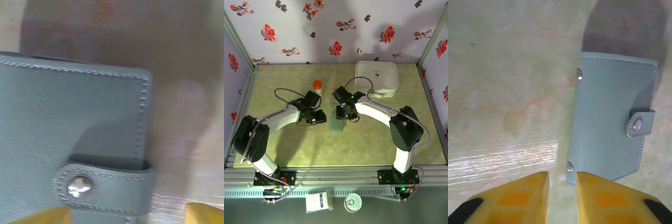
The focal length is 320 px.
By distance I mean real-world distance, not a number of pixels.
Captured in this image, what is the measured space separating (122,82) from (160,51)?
2.6 cm

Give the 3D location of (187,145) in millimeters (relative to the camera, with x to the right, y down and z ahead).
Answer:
(36, 16, 151)

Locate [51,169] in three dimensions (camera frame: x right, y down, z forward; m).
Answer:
(-0.026, 0.025, 0.142)

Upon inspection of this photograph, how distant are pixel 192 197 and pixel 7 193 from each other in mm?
88

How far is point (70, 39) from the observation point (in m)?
0.150

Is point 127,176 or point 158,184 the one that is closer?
point 127,176

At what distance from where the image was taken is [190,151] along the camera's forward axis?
0.496 feet

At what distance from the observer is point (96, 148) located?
0.138 m

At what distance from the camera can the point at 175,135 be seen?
0.151 m

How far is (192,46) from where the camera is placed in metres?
0.140

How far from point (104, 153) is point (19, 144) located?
0.038 m

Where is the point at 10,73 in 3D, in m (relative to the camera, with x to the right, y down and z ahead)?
(-0.043, -0.016, 0.136)

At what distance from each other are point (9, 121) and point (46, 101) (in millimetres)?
20

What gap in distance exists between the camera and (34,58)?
5.25 inches

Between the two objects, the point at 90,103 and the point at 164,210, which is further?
the point at 164,210

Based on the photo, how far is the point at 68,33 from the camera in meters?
0.150

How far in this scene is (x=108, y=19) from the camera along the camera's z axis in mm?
144

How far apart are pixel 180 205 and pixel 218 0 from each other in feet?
0.322

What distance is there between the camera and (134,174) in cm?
13.7

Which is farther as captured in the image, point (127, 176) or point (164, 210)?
point (164, 210)

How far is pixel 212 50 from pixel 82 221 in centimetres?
9.7
